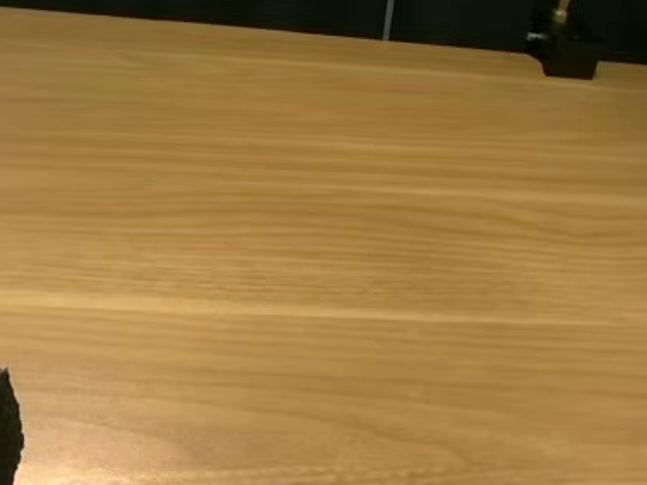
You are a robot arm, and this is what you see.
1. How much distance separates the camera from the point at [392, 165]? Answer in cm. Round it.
Approximately 43 cm.
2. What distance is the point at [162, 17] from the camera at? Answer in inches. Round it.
26 in or so.
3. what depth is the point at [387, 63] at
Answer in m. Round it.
The depth is 0.56 m.
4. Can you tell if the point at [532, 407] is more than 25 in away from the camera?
No
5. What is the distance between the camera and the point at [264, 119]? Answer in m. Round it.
The depth is 0.46 m.
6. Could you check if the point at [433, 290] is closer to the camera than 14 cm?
No
